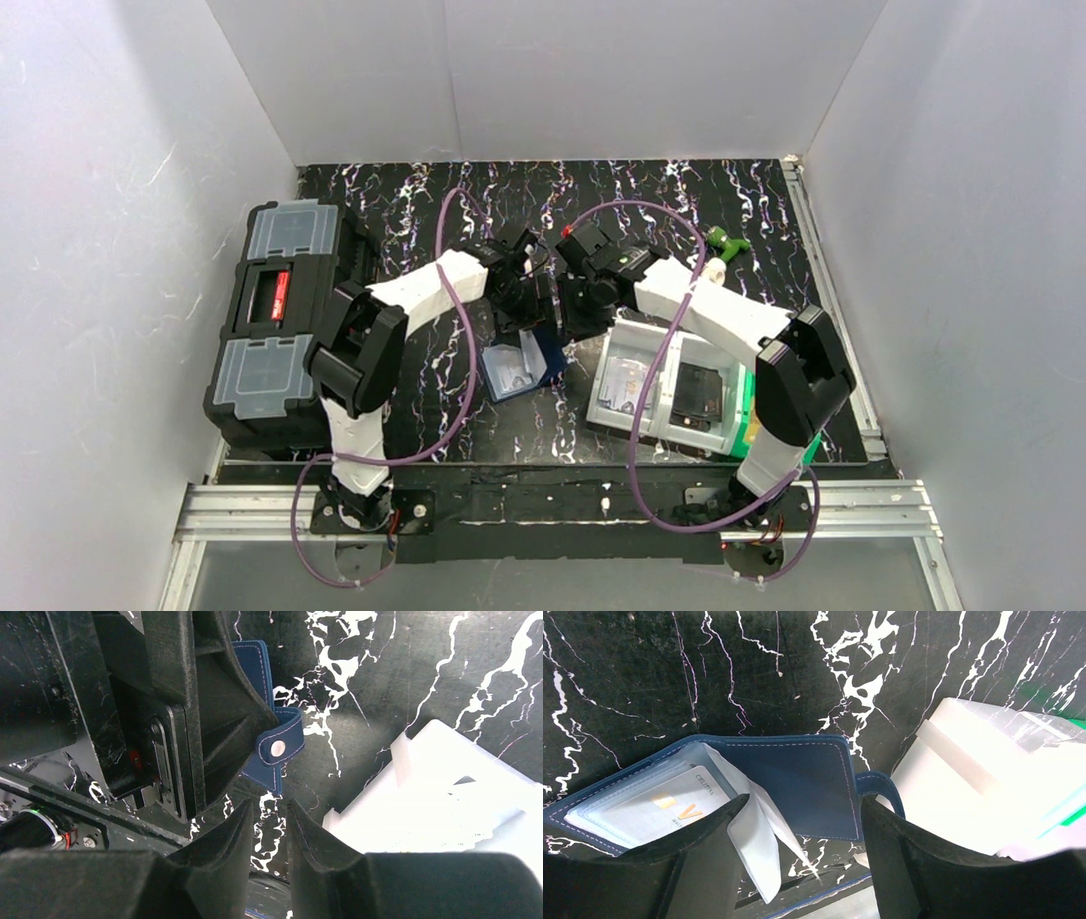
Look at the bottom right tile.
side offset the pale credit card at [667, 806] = left 7.3 centimetres
